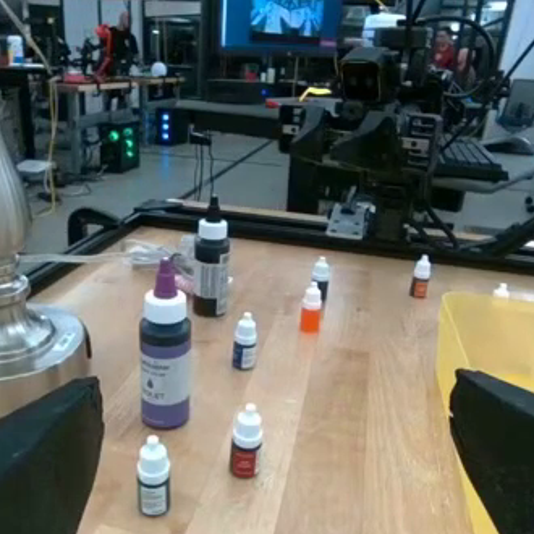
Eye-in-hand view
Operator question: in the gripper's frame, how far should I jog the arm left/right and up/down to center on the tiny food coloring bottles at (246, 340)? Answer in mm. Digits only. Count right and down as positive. 7, 129
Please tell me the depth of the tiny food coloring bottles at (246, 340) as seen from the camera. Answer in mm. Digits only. 436
